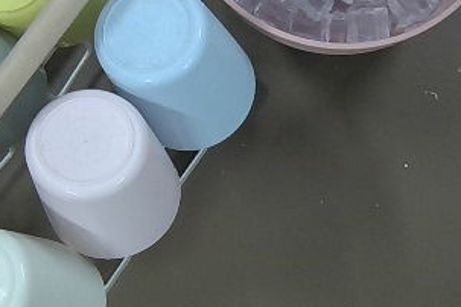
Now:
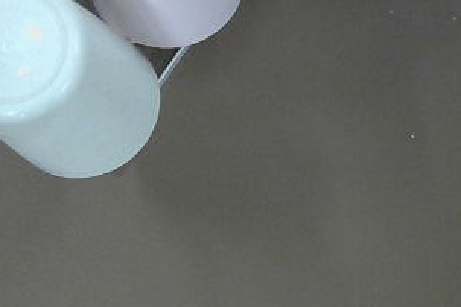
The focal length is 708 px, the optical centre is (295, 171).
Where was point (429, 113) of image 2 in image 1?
[361, 290]
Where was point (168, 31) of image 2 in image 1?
[110, 249]
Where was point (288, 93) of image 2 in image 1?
[233, 277]
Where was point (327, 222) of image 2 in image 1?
out of view
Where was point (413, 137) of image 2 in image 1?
out of view
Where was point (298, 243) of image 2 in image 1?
out of view
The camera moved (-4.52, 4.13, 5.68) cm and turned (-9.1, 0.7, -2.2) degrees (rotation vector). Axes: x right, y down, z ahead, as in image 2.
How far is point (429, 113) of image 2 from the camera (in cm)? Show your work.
Match in image 1: (361, 290)
Lens distortion: small
Corrected for the turn = (361, 290) rotated by (9.1, -0.7, 2.2) degrees = (349, 179)
Shift in x = 349 - 429 = -80 px
Pixels from centre = 349 - 295 = 54 px
Depth = (focal length · move right - pixels from centre · move ahead) / shift = (708 · (-4.52) - 54 · 5.68) / (-80) = (-3200.16 - 306.72) / (-80) = -3506.88 / (-80) = 43.8 cm
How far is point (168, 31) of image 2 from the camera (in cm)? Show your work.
Match in image 1: (110, 249)
Lens distortion: small
Corrected for the turn = (110, 249) rotated by (9.1, -0.7, 2.2) degrees = (101, 129)
Shift in y = 129 - 31 = 98 px
Pixels from centre = 129 - 171 = -42 px
Depth = (focal length · move down - pixels from centre · move ahead) / shift = (708 · 4.13 - (-42) · 5.68) / 98 = (2924.04 - (-238.56)) / 98 = 3162.6 / 98 = 32.3 cm
